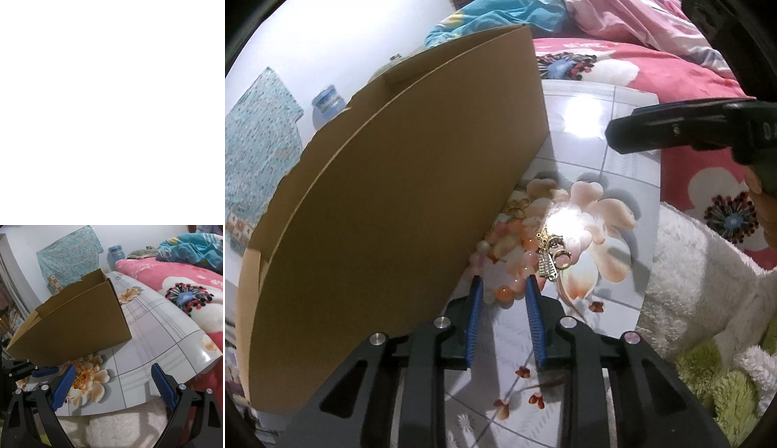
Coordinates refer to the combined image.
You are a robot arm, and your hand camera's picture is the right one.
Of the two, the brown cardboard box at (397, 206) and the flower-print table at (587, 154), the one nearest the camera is the brown cardboard box.
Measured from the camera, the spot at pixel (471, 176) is 0.12 metres away.
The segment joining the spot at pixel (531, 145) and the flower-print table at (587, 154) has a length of 0.05 metres.
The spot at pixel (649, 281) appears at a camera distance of 0.11 metres.
